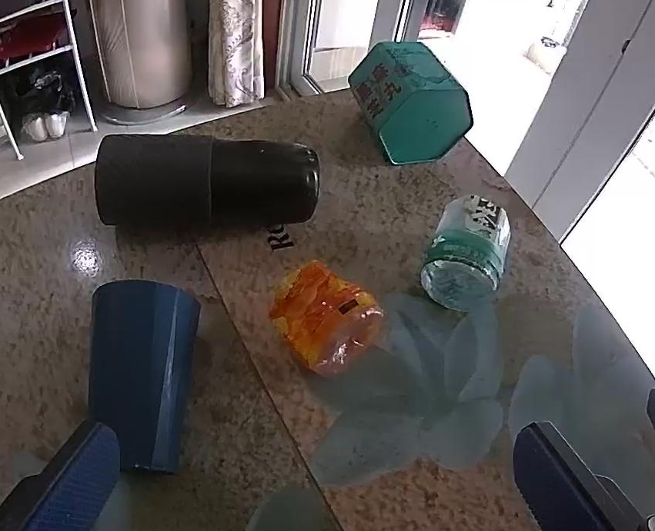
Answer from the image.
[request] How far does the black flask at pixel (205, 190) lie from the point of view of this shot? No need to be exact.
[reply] 349 millimetres
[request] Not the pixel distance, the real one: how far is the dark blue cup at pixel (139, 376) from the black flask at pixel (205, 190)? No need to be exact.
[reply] 153 millimetres
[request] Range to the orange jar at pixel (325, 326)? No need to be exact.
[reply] 294 millimetres
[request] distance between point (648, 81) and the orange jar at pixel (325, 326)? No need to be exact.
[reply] 616 millimetres
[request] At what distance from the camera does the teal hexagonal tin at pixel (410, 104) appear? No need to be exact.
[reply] 409 millimetres
